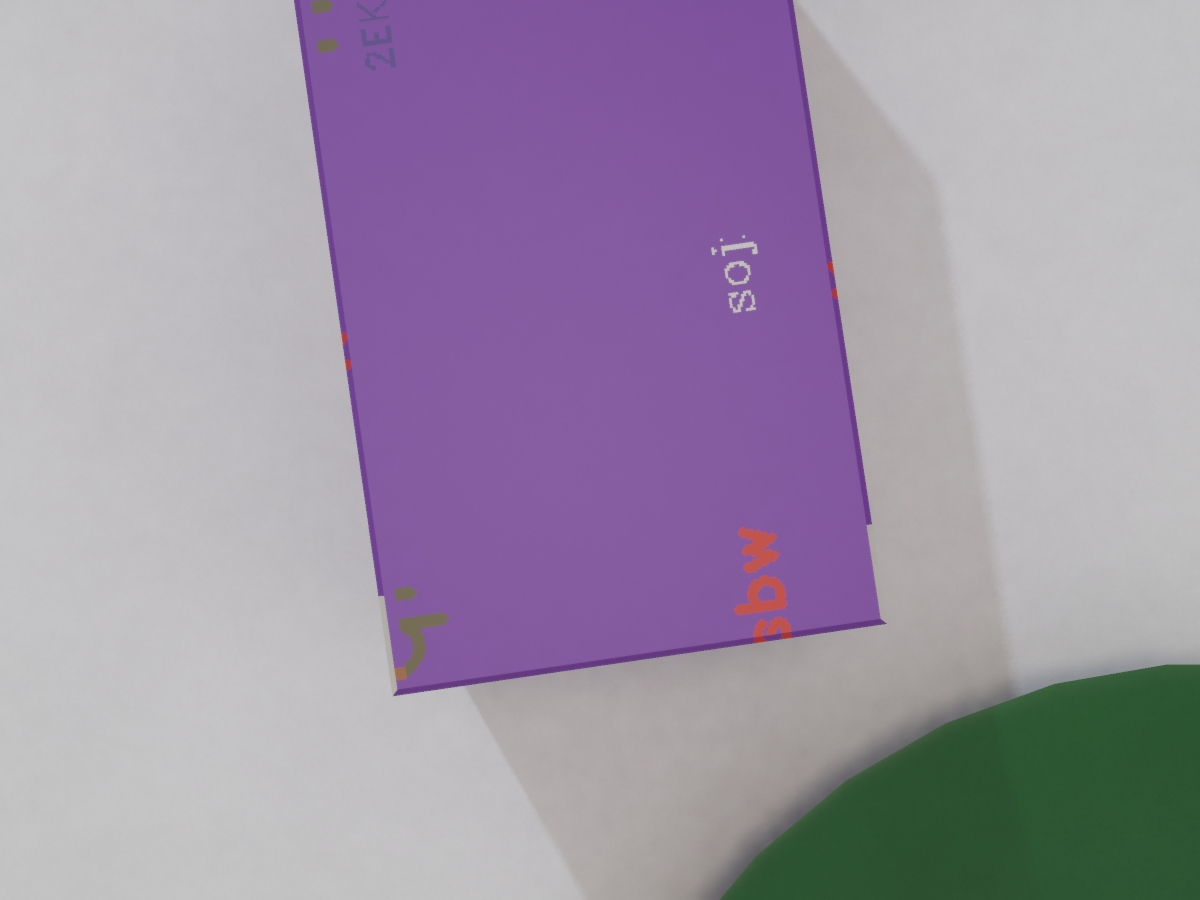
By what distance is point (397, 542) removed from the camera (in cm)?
23.9

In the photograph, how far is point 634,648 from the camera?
0.238 metres

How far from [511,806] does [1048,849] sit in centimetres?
8.6

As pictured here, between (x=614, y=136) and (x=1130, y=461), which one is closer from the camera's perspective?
(x=614, y=136)

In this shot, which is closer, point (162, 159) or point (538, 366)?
point (538, 366)

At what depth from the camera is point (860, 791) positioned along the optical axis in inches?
11.71

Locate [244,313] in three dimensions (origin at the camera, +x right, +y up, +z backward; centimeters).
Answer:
(-5.9, 2.3, -32.1)

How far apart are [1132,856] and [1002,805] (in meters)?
0.024

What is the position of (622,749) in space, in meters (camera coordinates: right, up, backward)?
(0.004, -0.049, -0.318)

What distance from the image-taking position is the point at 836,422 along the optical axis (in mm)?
239

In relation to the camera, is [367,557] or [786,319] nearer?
[786,319]

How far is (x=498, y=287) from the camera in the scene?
240 millimetres

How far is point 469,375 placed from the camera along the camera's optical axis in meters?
0.240

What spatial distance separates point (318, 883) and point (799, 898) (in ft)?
0.259

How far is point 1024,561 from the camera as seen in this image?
0.319m

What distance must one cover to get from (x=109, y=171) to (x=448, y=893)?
0.433ft

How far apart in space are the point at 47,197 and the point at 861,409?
140 mm

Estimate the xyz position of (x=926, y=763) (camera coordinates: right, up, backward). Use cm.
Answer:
(5.0, -4.8, -29.8)

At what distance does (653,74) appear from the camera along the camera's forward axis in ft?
0.790

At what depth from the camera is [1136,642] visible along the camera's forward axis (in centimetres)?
31.9

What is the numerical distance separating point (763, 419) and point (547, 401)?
2.7 cm
